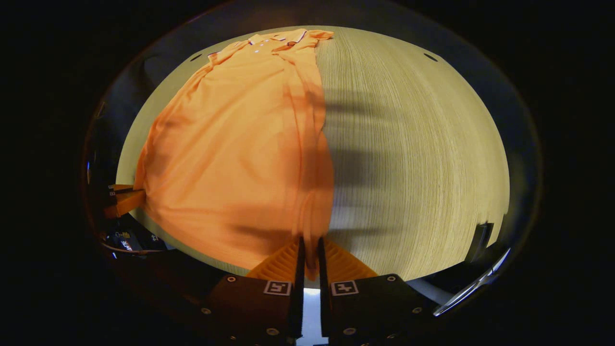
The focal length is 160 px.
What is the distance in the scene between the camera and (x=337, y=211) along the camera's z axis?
0.137 meters

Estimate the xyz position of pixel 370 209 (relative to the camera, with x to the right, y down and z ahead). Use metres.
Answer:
(0.059, 0.035, 0.135)

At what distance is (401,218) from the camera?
13.1 cm

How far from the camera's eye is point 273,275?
7.4 cm

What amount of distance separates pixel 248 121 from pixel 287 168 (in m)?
0.083

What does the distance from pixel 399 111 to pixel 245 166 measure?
200 mm

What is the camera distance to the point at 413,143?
14.5cm

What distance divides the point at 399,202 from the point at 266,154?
147 millimetres

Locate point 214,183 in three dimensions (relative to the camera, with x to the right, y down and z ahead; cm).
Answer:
(-10.6, 0.8, 14.8)

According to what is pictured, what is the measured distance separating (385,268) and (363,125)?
18.0cm

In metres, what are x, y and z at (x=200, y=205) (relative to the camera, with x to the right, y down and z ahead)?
(-0.127, 0.039, 0.144)

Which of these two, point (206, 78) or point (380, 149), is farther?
point (206, 78)

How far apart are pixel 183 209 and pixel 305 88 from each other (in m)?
0.230

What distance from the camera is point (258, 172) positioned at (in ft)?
0.483

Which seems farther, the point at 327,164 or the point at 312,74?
the point at 312,74

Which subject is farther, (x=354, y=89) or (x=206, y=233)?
(x=354, y=89)

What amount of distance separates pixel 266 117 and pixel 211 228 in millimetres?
158

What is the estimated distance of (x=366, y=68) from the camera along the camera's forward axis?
17.7 cm

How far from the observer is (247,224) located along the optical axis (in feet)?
0.453

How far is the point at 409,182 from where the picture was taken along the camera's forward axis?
0.450ft

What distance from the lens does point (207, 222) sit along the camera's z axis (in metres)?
0.141
